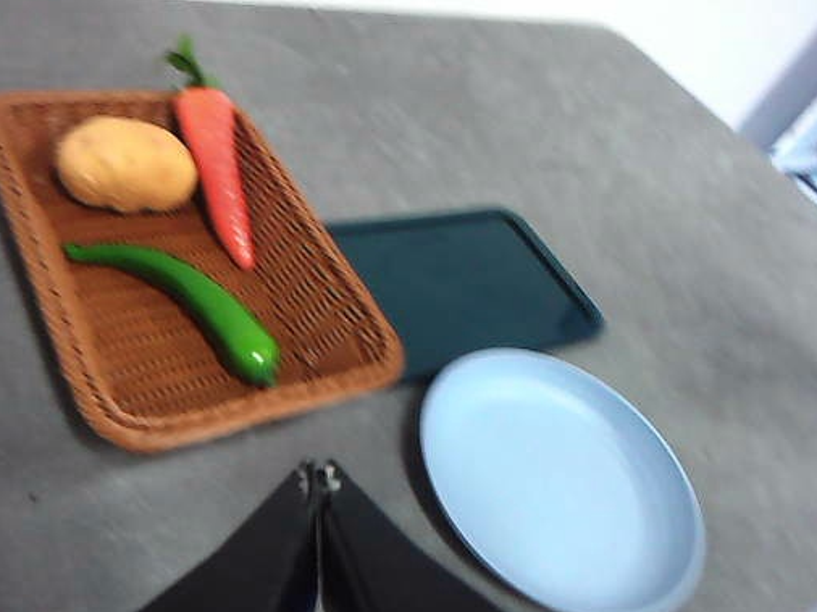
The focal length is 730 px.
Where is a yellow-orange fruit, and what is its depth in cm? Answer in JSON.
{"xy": [125, 167], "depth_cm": 48.0}
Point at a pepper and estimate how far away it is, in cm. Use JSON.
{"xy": [186, 291], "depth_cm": 46.0}
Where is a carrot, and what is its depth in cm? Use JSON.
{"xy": [218, 149], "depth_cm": 51.8}
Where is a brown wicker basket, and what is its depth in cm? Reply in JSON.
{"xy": [323, 280], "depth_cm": 48.1}
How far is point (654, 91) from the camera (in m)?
1.000
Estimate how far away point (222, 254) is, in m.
0.521
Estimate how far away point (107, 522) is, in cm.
38.5
